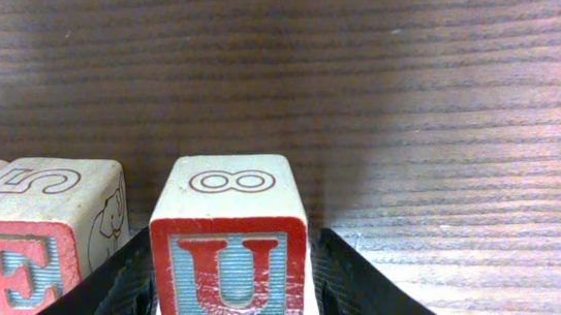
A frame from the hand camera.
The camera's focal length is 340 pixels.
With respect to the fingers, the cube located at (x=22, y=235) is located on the left.
